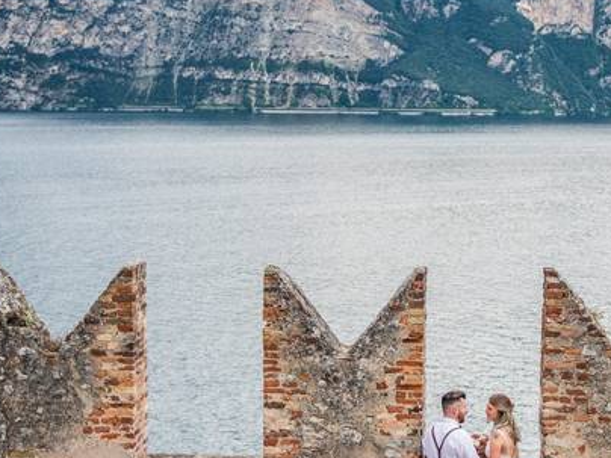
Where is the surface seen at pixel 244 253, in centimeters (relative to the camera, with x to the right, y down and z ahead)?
(-335, 137, 6392)

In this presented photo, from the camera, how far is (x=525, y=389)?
3558cm

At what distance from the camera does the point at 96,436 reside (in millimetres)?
9482

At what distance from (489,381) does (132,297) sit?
28.0 m

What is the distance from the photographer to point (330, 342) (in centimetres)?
915

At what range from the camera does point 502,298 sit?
5024cm

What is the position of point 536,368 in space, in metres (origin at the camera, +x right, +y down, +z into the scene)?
(7.81, 4.73, 37.60)

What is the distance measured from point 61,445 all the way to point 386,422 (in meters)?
2.68

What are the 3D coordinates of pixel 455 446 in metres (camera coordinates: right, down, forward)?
(1.18, 1.72, 8.79)

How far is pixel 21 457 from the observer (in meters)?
9.59

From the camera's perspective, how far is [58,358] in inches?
374

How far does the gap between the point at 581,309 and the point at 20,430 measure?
15.4 ft

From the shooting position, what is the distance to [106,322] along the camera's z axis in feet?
30.6

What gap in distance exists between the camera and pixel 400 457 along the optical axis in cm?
921

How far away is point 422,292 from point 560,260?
174 ft

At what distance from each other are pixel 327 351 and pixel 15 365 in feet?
8.38

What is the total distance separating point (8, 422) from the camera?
9.57 m

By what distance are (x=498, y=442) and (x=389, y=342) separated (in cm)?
118
